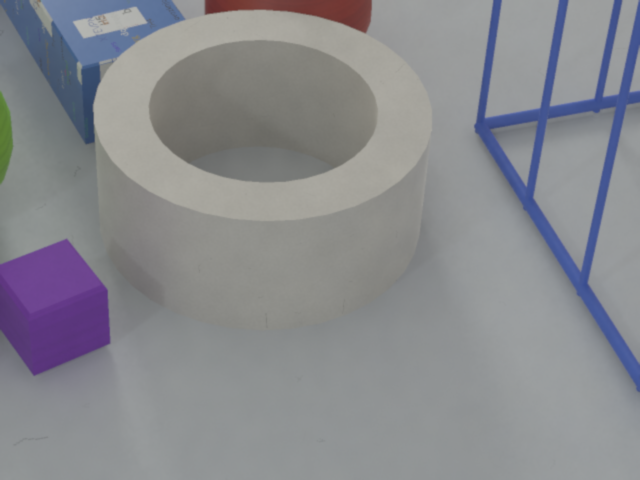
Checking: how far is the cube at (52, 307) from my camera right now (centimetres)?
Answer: 51.0
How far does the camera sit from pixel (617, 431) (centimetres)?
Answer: 51.9
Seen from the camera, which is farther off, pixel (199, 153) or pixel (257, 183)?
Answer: pixel (199, 153)
